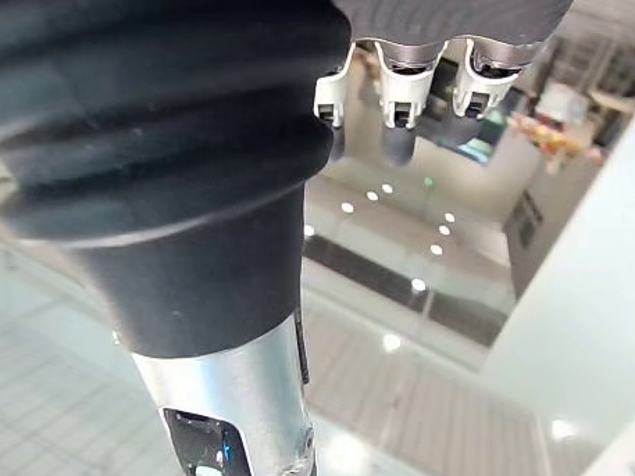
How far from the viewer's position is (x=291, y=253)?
0.077 metres

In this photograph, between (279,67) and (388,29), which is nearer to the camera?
(279,67)

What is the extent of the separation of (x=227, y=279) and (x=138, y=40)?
0.118ft

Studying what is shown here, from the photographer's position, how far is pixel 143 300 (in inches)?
2.77

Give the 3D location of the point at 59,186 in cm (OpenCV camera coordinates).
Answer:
(-3.6, -0.7, 6.1)

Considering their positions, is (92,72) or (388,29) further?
(388,29)

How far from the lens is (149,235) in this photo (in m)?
0.063

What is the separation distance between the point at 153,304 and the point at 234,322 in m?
0.014

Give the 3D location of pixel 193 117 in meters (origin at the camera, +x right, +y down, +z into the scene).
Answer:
(-0.017, -0.017, 0.060)

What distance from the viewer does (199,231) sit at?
6.6 centimetres

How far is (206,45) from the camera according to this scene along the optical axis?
0.179 ft

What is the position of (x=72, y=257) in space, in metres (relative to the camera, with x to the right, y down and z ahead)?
(-0.039, 0.003, 0.069)

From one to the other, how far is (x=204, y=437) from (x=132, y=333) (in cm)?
2.5

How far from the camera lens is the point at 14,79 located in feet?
0.178

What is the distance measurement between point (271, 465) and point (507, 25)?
0.104 m

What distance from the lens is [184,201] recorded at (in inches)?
2.38

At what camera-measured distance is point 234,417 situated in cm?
8.0

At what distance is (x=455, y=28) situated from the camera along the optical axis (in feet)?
0.297

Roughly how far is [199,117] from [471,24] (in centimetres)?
6.3
